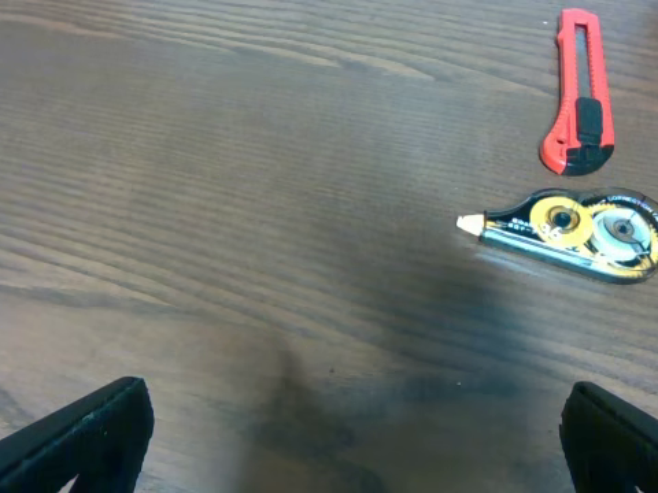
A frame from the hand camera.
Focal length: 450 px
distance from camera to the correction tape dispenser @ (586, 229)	21cm
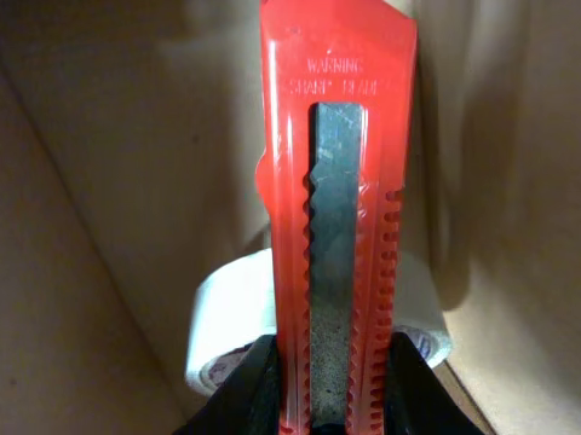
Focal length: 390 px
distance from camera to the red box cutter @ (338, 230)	7cm
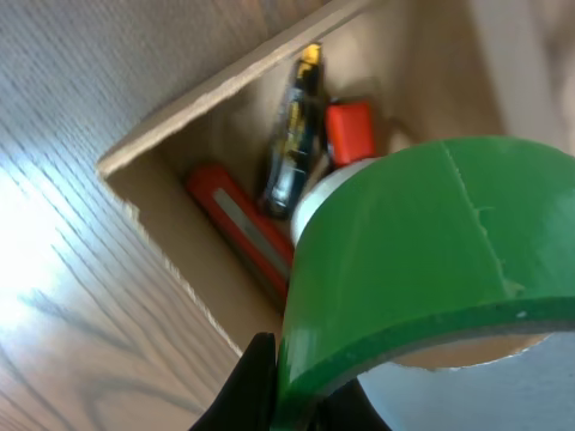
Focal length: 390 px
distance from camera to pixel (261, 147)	23cm
